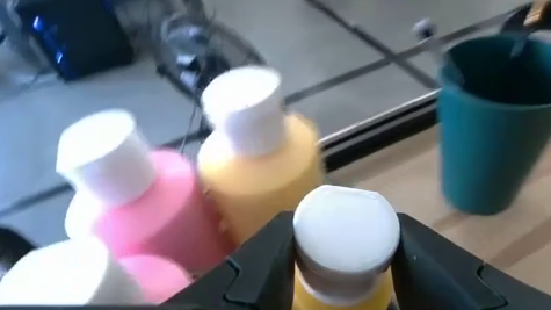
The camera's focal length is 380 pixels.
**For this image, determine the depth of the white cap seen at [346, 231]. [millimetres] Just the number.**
91

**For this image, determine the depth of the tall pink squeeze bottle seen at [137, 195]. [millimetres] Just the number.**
133

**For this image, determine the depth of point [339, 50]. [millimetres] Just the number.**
2226

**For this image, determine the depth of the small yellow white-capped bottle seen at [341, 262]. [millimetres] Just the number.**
86

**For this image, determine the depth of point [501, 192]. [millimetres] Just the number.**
242

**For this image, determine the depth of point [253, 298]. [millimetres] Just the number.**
60

